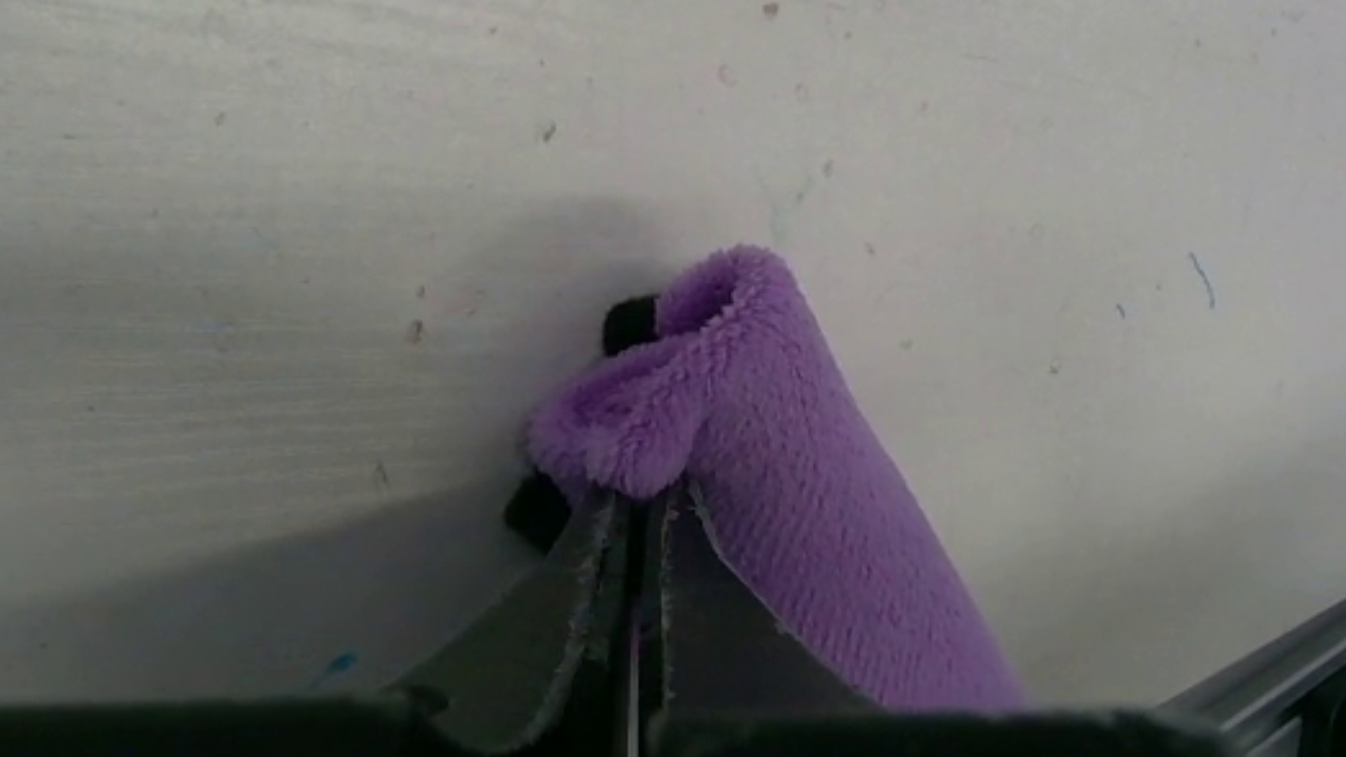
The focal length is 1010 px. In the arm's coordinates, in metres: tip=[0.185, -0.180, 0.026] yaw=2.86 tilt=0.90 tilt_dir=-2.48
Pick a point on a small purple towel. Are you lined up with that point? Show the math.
Small purple towel: at (737, 405)
Spot straight below the gripper: (580, 456)
Gap right in the image: about 0.006 m
Gap up in the image: about 0.014 m
Image right, in the arm's axes = (cos(yaw), sin(yaw)) = (cos(2.86), sin(2.86)) = (-0.961, 0.278)
Image up, in the arm's axes = (-sin(yaw), cos(yaw)) = (-0.278, -0.961)
Move = gap right * image right + gap up * image up = 0.006 * (-0.961, 0.278) + 0.014 * (-0.278, -0.961) = (-0.010, -0.012) m
Goal = tip + move = (0.185, -0.180) + (-0.010, -0.012) = (0.175, -0.192) m
Distance to move = sqrt((-0.010)^2 + (-0.012)^2) = 0.016 m
Lined up (within 0.02 m)? 0.016 < 0.02, so yes
